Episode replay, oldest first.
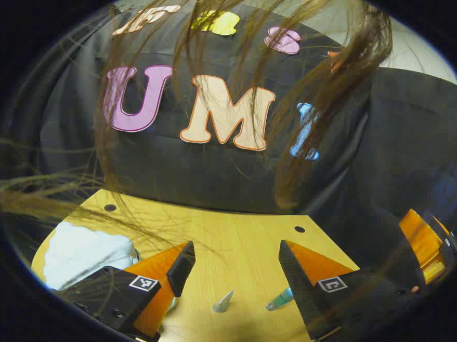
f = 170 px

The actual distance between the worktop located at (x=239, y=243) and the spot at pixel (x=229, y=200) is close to 0.239 m.
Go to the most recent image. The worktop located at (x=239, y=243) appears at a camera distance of 0.575 m.
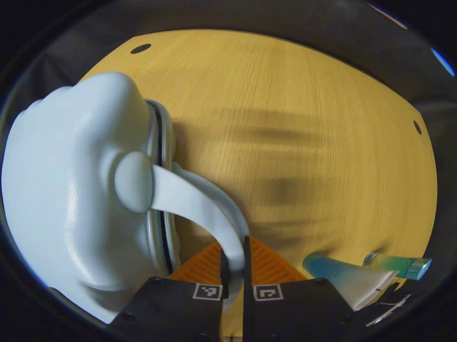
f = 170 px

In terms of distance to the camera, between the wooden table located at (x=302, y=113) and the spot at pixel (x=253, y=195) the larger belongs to the wooden table located at (x=302, y=113).
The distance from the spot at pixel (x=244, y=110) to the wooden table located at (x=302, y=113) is 0.100 m.
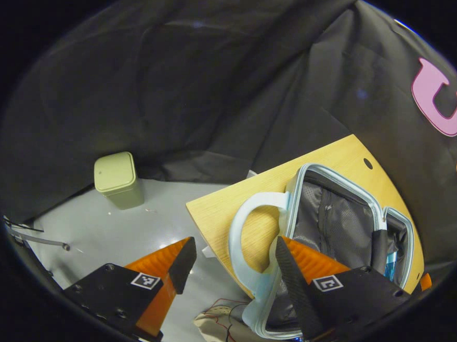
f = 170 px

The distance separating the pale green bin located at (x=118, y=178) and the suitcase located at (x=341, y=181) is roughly 0.724 m.
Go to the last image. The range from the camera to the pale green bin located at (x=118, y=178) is 0.569 m.
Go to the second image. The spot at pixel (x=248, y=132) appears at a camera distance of 0.233 m.
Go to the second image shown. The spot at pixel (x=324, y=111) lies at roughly 0.249 m from the camera.
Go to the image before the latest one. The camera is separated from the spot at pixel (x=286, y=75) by 0.265 m.
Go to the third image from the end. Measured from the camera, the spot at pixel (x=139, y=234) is 0.504 m away.
